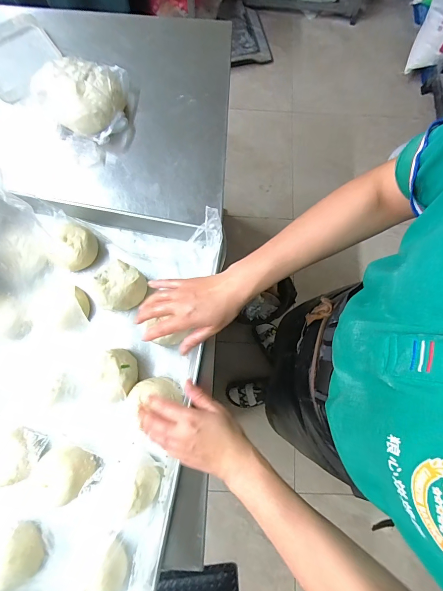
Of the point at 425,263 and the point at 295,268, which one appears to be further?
the point at 295,268

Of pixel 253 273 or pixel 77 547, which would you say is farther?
pixel 77 547

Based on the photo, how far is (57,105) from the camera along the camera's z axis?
1.762ft

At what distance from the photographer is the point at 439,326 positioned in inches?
7.35

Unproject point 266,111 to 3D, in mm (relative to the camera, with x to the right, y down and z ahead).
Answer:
(245, -1004, 1653)

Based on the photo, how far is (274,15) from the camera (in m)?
1.824

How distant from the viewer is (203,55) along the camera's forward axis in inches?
24.60

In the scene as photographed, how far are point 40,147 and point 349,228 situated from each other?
58.0 centimetres

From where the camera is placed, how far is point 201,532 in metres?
0.463

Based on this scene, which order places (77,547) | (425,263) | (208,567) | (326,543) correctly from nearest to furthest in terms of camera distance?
(425,263)
(326,543)
(77,547)
(208,567)

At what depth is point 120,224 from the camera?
1.760 feet

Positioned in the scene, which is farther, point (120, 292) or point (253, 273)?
point (120, 292)

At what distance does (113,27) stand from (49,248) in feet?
1.700

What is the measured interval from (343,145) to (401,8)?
0.959 meters

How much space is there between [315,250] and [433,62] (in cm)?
184.0

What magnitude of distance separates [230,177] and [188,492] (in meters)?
1.413

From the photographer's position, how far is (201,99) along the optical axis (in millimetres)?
614

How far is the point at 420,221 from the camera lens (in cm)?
27.8

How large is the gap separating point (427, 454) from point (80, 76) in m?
0.712

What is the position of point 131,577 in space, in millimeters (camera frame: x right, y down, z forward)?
(-128, 403, 432)

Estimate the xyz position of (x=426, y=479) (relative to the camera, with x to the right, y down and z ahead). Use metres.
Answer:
(0.115, 0.103, 0.170)

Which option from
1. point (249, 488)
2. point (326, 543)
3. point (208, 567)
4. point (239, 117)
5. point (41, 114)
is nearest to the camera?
point (326, 543)

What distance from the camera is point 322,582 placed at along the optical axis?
29.3 centimetres
